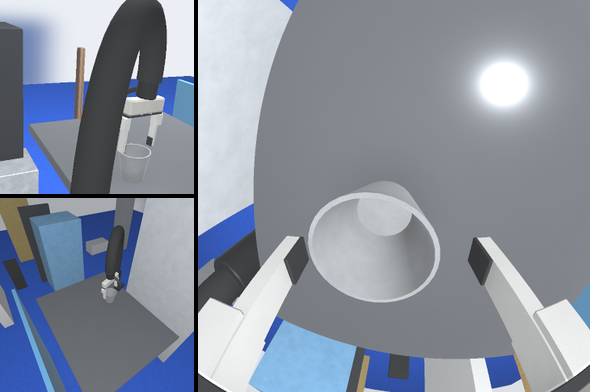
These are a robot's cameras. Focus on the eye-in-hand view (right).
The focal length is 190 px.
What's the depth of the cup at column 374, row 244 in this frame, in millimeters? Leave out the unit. 173
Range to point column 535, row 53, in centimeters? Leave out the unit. 11.9
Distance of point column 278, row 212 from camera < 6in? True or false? False
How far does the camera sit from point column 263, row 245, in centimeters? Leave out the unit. 21.1
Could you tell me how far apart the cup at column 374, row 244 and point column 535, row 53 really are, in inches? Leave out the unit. 10.1
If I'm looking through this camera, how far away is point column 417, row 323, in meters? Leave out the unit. 0.235
